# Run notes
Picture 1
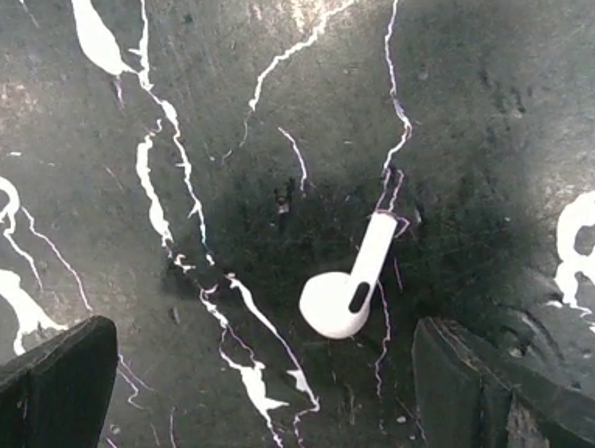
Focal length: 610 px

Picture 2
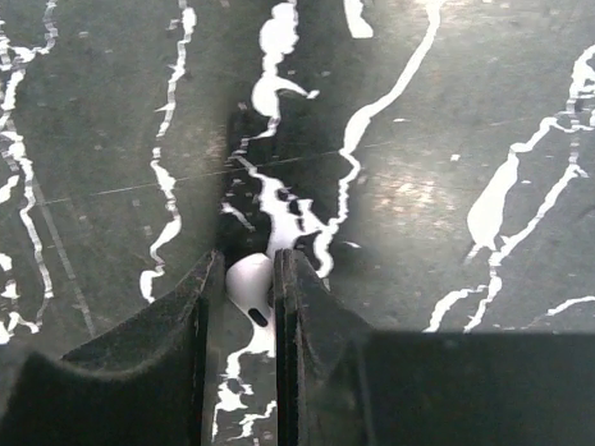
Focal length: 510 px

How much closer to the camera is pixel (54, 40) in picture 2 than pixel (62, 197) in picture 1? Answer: 33 millimetres
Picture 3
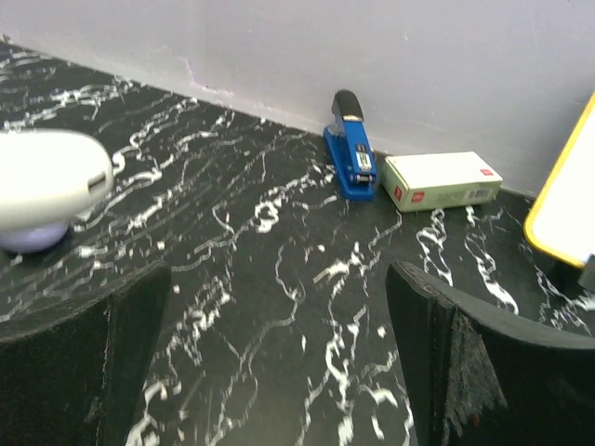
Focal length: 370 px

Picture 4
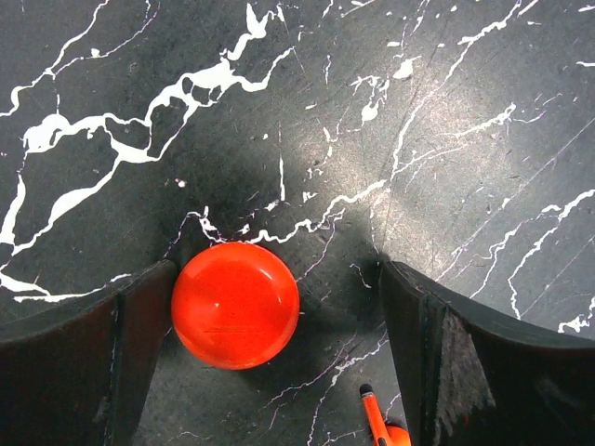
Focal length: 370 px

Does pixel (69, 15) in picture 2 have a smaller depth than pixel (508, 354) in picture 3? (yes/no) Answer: no
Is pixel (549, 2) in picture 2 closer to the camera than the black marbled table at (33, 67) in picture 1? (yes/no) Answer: yes
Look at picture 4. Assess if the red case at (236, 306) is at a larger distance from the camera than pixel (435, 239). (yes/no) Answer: no
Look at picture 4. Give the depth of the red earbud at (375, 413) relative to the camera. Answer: approx. 154 millimetres
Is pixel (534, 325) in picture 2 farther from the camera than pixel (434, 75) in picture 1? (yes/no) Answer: yes
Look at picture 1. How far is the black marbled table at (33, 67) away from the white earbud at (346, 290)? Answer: approx. 93 millimetres
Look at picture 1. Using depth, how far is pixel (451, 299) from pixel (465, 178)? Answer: approx. 30 millimetres
